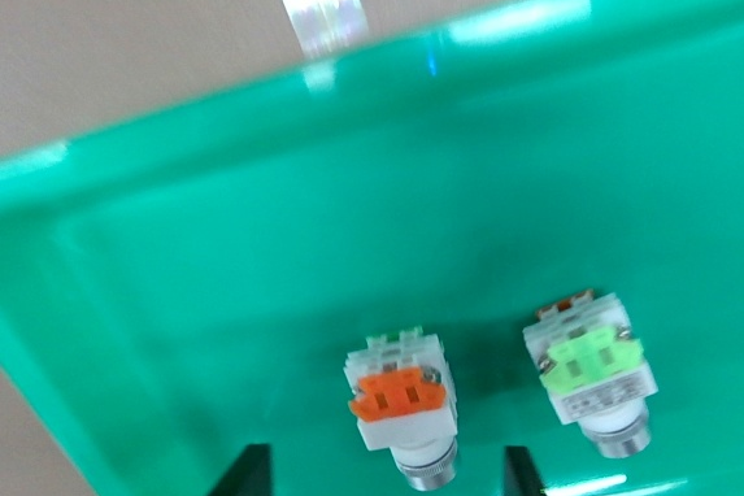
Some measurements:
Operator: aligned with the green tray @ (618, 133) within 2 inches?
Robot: no
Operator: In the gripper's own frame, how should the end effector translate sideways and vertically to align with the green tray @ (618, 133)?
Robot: right: 7.8 centimetres, then up: 11.0 centimetres
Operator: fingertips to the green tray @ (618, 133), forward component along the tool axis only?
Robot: 1.6 centimetres
